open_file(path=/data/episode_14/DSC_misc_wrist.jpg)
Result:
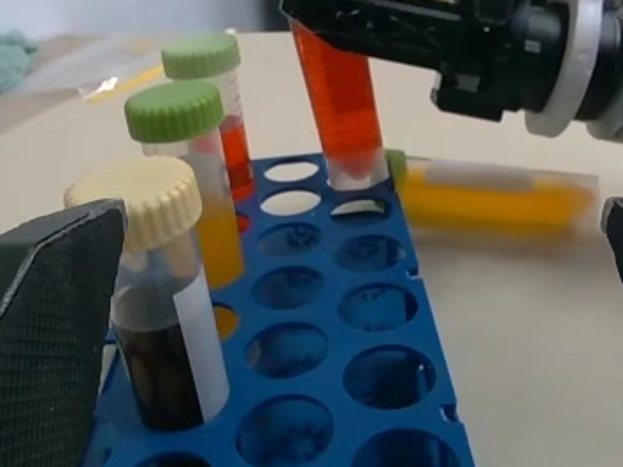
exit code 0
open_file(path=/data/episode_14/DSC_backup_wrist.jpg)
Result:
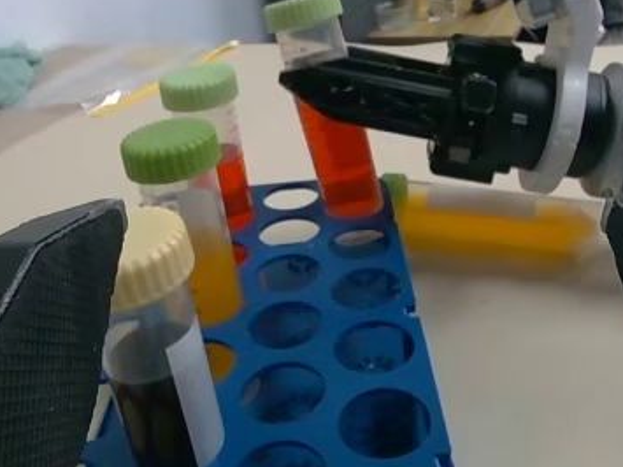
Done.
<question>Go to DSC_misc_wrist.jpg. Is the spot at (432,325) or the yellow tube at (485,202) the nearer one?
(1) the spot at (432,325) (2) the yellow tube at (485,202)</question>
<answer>1</answer>
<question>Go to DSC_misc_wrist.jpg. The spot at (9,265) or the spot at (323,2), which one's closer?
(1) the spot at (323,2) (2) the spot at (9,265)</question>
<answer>2</answer>
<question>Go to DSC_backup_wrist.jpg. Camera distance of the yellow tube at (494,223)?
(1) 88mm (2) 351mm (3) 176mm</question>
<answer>2</answer>
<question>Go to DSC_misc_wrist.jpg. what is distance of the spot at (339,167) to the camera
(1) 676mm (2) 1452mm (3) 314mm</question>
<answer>3</answer>
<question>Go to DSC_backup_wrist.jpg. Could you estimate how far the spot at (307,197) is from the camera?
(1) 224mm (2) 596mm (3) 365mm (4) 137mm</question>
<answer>3</answer>
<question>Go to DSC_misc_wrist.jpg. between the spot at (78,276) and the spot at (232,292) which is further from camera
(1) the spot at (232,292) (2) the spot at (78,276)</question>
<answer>1</answer>
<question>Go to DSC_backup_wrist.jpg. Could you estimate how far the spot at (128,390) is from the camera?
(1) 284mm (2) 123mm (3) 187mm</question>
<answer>3</answer>
